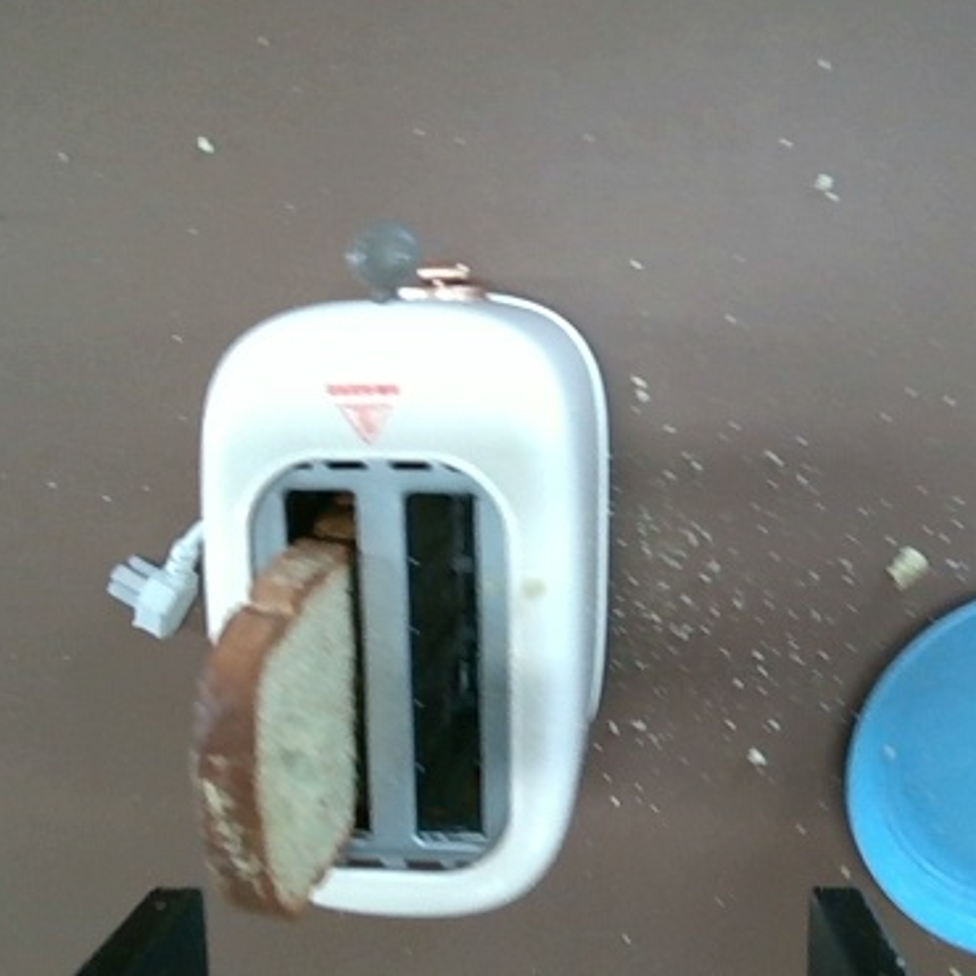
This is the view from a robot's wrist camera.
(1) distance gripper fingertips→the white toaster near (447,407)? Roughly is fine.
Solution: Around 0.20 meters, I'd say.
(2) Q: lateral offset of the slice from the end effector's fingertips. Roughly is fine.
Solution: Maybe 0.08 meters left.
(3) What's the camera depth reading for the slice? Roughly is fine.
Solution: Looks like 0.30 meters.
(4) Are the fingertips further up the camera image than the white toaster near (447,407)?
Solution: No.
